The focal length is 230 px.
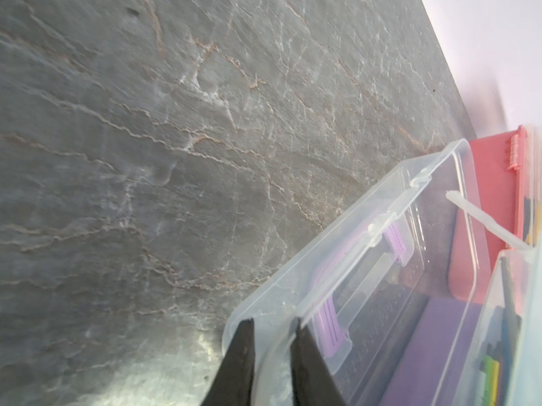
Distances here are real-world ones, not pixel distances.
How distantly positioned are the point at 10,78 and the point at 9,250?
2.24 inches

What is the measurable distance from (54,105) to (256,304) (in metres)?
0.13

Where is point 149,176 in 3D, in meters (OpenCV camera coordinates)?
(-0.056, -0.012, 0.107)

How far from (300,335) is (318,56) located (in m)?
0.18

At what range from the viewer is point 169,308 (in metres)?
0.11

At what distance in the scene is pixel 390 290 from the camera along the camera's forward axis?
9.25 inches

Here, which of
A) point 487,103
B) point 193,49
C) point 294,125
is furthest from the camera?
point 487,103

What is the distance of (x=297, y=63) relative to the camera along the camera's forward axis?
0.17 metres

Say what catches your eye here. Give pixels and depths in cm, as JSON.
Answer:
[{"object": "grey tabletop", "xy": [110, 140], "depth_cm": 9.8}]

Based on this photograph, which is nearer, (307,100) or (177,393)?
(177,393)

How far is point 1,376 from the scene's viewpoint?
7.8 centimetres

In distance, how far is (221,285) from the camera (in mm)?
127

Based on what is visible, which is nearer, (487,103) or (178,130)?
(178,130)

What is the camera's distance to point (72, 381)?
0.291ft

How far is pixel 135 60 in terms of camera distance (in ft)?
0.34

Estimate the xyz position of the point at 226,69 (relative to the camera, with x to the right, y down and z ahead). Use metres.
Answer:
(-0.026, -0.072, 0.133)

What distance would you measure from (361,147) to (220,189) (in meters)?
0.14

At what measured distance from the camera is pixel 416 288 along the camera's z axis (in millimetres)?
272
